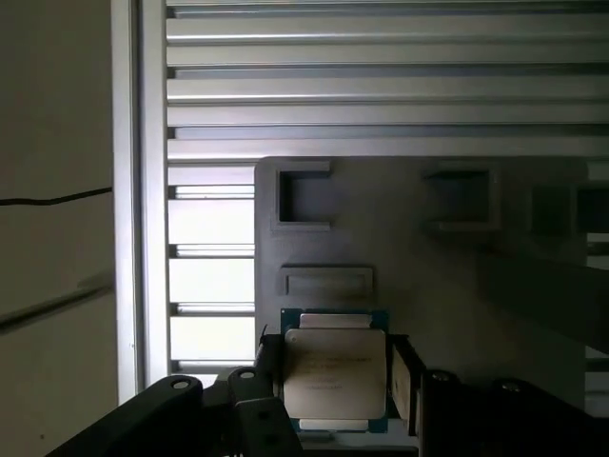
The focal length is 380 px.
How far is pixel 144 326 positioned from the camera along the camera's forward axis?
0.847 ft

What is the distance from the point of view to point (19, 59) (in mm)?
1064

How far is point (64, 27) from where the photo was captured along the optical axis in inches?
41.84

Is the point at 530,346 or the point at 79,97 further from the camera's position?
the point at 79,97

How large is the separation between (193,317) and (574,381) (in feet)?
0.847

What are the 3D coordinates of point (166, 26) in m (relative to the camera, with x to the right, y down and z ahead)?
(-0.093, -0.138, 0.248)

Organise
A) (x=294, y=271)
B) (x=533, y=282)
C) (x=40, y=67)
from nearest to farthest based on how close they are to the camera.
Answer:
(x=533, y=282), (x=294, y=271), (x=40, y=67)

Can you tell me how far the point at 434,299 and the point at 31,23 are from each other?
4.438 ft

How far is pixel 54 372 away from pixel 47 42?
0.960 m

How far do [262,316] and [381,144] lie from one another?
138mm

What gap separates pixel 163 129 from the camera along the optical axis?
25.1 centimetres

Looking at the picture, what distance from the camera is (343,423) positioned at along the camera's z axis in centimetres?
15.4

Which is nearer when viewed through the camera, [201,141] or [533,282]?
[533,282]

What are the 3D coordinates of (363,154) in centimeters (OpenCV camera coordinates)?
(3.8, -5.2, 24.8)

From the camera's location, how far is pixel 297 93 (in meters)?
0.248

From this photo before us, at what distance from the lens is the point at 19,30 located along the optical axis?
41.89 inches

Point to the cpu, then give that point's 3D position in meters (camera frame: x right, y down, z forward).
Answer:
[332,375], at (0.011, 0.058, 0.154)

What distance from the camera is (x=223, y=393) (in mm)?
111
